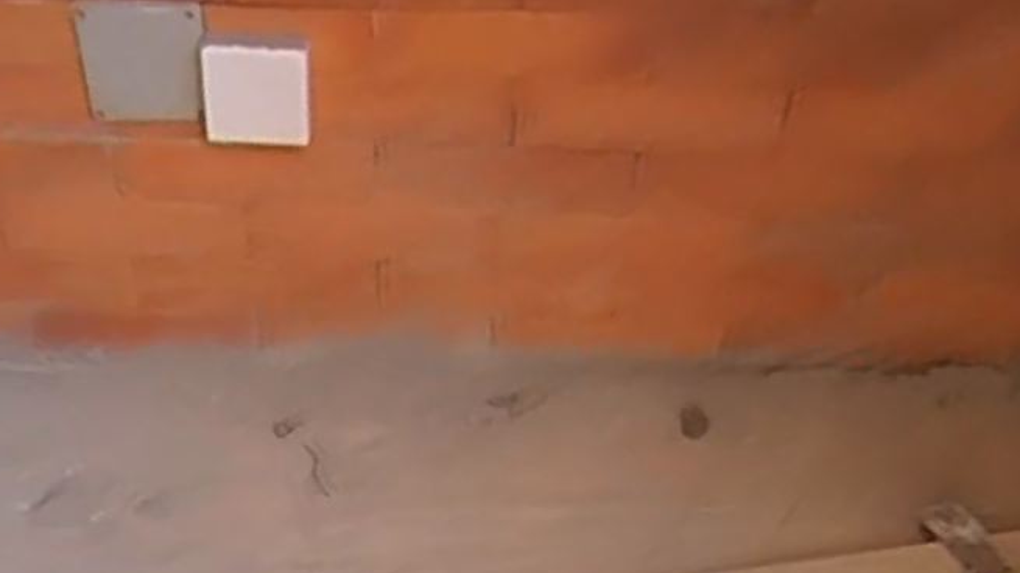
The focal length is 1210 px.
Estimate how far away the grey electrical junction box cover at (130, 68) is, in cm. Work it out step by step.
Edge pixels: (75, 38), (203, 38)
Physical size ~ 10.7 cm
Size in the image = 203 - 75 = 128 px
Depth = focal length * physical size / size in the image = 1210 * 10.7 / 128 = 101.1 cm
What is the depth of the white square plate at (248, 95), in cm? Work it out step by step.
Edge pixels: (201, 95), (310, 95)
Physical size ~ 9.1 cm
Size in the image = 310 - 201 = 109 px
Depth = focal length * physical size / size in the image = 1210 * 9.1 / 109 = 101.0 cm
